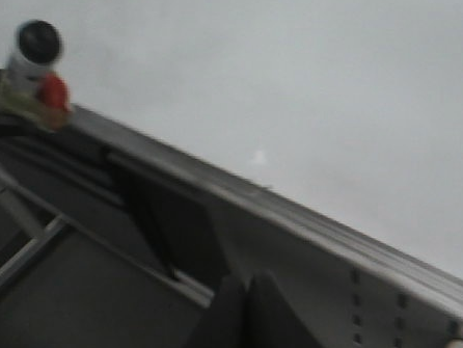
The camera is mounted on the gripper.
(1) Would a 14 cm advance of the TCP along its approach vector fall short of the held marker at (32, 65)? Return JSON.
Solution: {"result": false}
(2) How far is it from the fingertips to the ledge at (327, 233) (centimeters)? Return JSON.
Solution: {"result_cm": 17.9}
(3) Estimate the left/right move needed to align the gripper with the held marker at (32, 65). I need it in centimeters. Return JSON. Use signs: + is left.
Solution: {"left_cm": 8.1}
